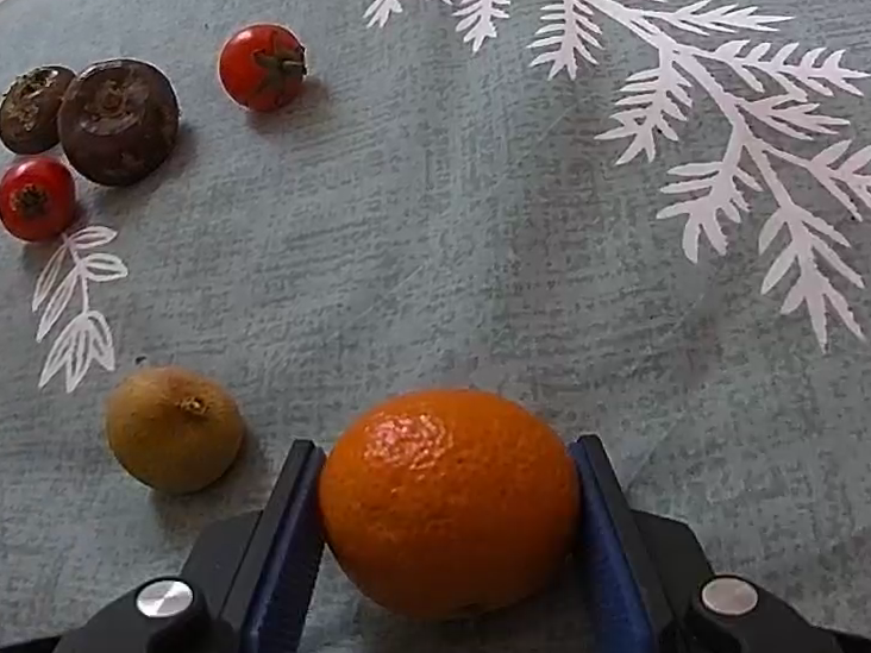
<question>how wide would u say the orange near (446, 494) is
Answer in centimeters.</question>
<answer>3.8 cm</answer>
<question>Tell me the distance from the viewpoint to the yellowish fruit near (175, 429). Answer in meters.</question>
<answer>0.136 m</answer>
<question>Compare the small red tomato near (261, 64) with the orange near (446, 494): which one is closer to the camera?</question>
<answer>the orange</answer>
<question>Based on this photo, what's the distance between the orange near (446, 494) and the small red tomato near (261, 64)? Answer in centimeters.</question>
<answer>15.8 cm</answer>
